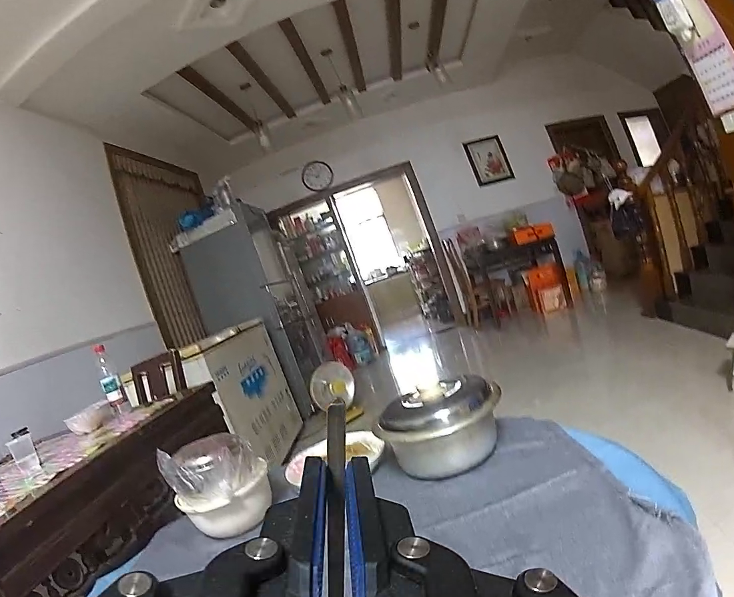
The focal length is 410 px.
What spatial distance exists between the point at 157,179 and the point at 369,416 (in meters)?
2.70

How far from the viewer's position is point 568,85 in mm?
4389

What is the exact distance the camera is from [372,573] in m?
0.07

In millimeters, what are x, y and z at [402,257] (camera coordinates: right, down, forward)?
(450, -519, 5142)

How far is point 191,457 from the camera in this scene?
1.961 feet

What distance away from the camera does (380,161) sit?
473.0cm

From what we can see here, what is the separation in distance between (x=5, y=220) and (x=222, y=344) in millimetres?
1391

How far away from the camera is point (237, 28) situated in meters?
2.12

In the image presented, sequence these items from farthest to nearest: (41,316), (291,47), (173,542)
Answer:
(291,47) > (41,316) > (173,542)

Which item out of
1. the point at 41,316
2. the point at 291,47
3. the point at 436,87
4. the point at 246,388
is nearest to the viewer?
the point at 41,316

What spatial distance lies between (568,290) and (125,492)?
4.21 meters

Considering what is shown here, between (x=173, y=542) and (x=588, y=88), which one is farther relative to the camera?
(x=588, y=88)

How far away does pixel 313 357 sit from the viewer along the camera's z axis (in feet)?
12.19

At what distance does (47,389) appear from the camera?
4.730 feet

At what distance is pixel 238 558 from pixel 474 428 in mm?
567

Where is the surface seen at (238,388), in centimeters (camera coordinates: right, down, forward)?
(-68.8, 47.4, 208.8)

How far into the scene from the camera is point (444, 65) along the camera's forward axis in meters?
3.84

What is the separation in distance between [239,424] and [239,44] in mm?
2549

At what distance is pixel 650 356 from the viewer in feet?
6.69

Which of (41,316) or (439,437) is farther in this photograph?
(41,316)

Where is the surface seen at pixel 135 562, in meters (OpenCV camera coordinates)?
(-0.410, 0.460, 0.532)

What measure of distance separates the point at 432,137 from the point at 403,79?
92.1 centimetres

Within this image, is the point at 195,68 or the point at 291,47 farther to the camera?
the point at 291,47
